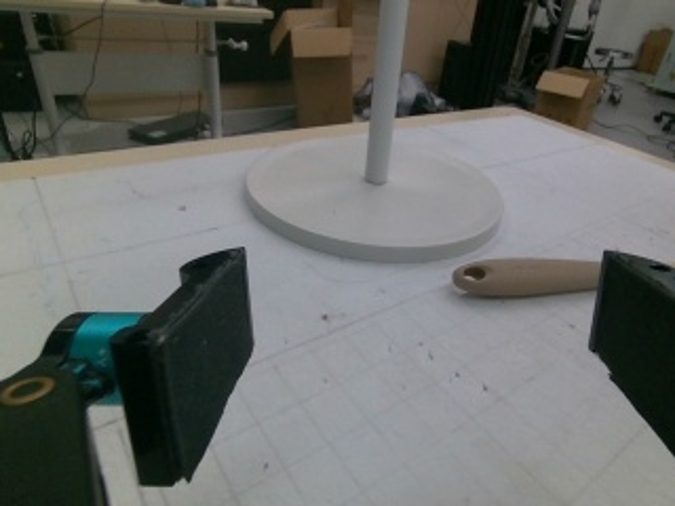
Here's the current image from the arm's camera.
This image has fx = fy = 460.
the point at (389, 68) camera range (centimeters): 32.9
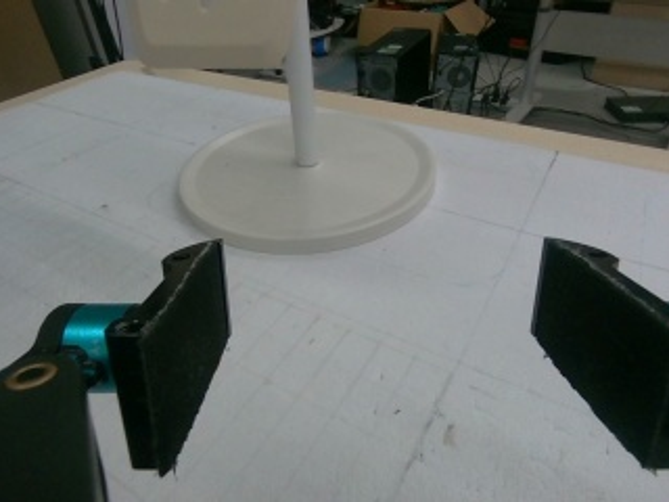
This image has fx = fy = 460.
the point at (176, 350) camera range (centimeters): 7.7
